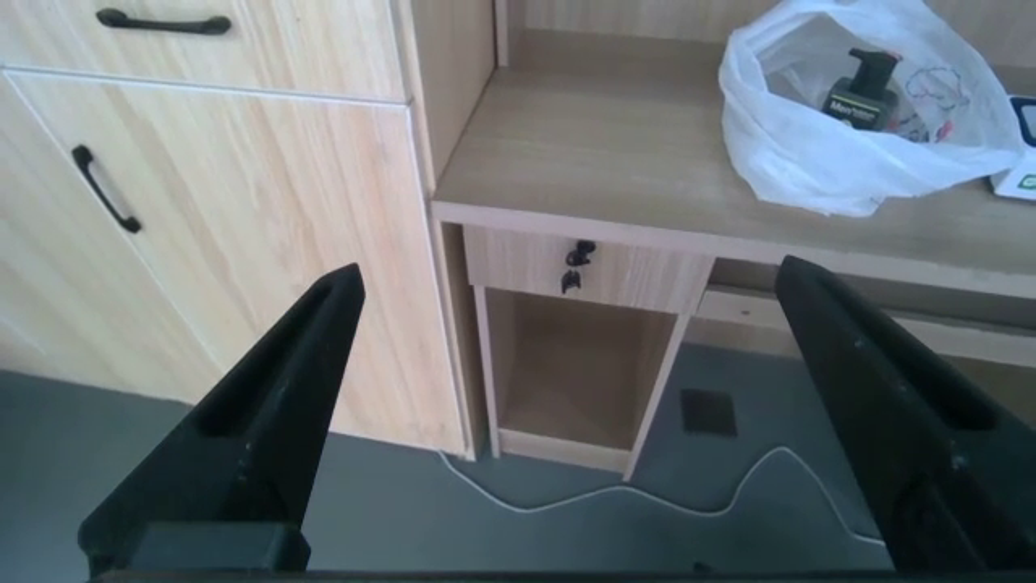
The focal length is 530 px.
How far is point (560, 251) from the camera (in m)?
0.568
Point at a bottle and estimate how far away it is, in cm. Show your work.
Pixel: (861, 102)
Endpoints: (846, 77), (898, 104)
Size in pixels = √((898 − 846)² + (104 − 77)²) = 59 px
Real size ≈ 6.1 cm
Distance from the camera = focal length × real size ÷ size in pixels = 530 × 6.1 ÷ 59 = 54.8 cm
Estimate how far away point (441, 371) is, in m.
0.757
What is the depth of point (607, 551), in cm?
90.6
